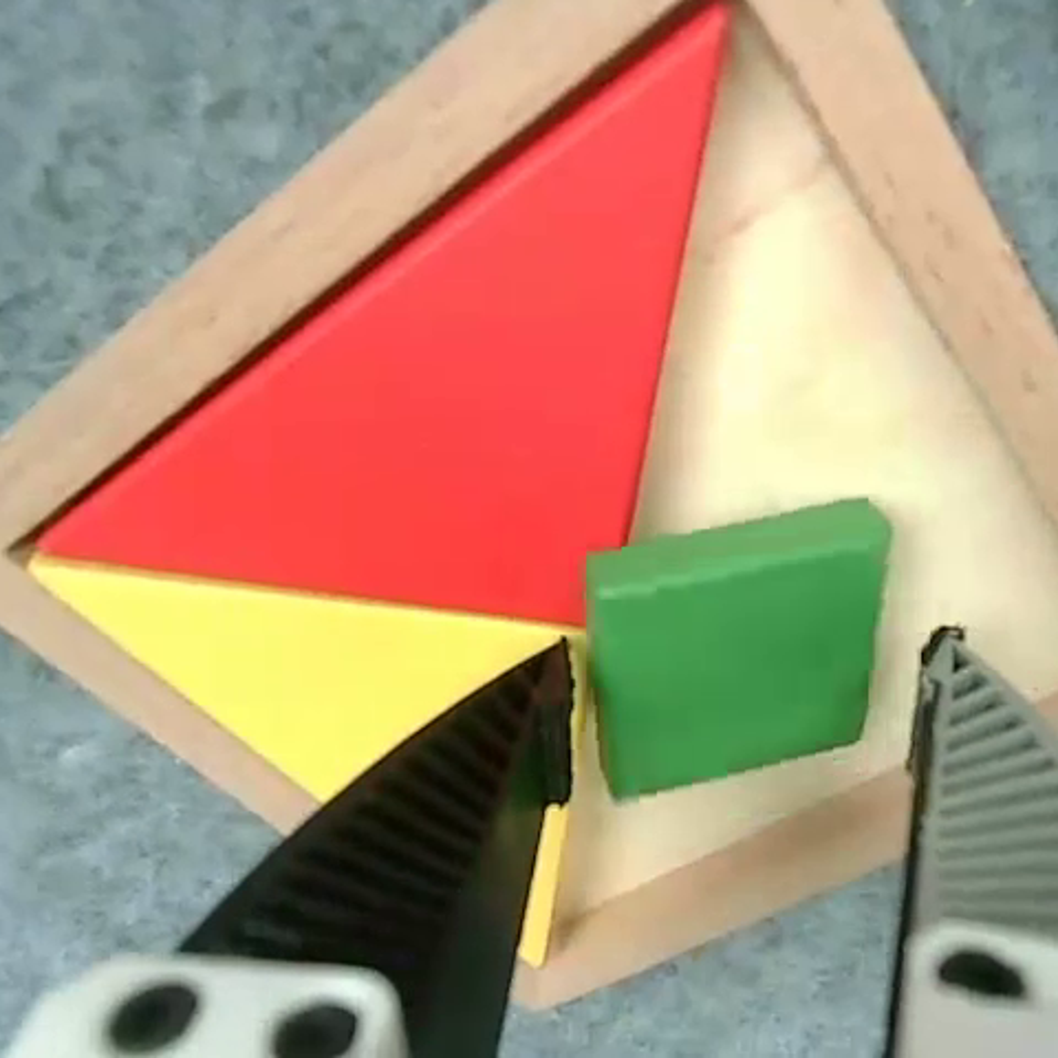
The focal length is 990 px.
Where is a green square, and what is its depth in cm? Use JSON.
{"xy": [737, 644], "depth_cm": 11.9}
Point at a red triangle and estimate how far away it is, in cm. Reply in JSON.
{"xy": [468, 375], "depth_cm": 10.5}
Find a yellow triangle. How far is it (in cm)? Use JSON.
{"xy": [314, 660], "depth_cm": 12.8}
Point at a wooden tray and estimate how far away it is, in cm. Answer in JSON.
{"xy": [955, 287], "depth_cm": 10.1}
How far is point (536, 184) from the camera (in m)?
0.09
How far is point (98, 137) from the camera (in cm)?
10.3
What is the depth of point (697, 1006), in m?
0.18
